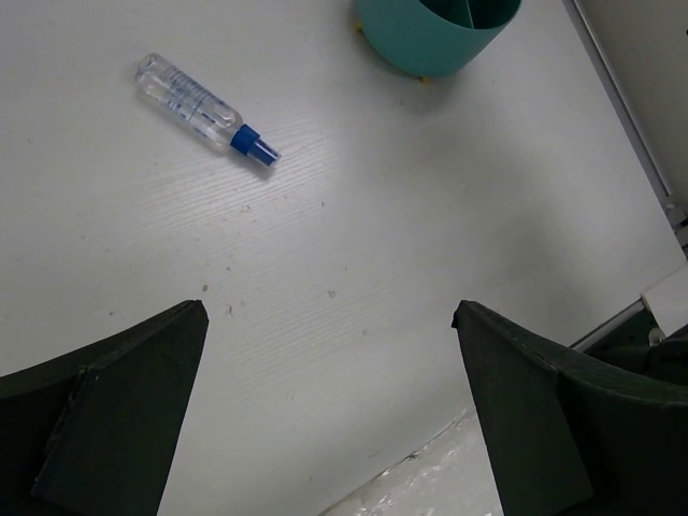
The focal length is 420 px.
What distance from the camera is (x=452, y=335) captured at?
410 millimetres

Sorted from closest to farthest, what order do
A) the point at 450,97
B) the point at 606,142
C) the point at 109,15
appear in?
1. the point at 109,15
2. the point at 450,97
3. the point at 606,142

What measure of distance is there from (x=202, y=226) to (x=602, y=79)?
56.8 centimetres

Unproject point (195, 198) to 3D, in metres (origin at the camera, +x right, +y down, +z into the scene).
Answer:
(-0.128, -0.055, 0.354)

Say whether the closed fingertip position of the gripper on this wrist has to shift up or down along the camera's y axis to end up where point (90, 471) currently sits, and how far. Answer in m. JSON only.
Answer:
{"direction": "down", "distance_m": 0.025}

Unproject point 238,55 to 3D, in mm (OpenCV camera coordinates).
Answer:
(-102, -195, 391)

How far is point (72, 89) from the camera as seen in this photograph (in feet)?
1.107

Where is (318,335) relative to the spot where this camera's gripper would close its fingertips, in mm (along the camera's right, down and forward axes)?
(-19, 46, 217)

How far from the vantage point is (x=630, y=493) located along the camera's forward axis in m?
0.065

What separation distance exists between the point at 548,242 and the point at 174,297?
39.5 centimetres

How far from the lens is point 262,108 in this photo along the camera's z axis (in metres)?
0.389

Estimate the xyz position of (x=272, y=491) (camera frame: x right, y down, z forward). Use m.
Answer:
(-0.059, 0.181, 0.331)

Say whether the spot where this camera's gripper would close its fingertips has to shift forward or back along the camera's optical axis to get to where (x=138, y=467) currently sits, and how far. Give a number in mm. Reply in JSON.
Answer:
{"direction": "back", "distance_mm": 47}

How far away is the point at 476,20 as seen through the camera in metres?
0.451

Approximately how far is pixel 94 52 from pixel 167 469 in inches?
14.42

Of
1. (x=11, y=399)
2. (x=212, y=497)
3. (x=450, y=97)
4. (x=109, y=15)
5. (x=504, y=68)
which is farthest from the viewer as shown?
(x=504, y=68)

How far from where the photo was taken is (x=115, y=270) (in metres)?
0.323

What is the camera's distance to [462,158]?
1.493ft

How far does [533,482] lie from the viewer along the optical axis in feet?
0.301

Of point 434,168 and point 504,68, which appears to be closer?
point 434,168

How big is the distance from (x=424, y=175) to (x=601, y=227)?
0.245 metres

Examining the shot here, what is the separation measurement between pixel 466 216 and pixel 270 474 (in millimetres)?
307

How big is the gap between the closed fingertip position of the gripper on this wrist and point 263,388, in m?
0.221

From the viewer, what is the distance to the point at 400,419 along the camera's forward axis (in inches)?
14.85

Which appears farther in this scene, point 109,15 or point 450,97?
point 450,97

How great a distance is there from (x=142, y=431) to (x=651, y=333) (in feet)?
1.866

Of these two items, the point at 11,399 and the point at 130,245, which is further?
the point at 130,245
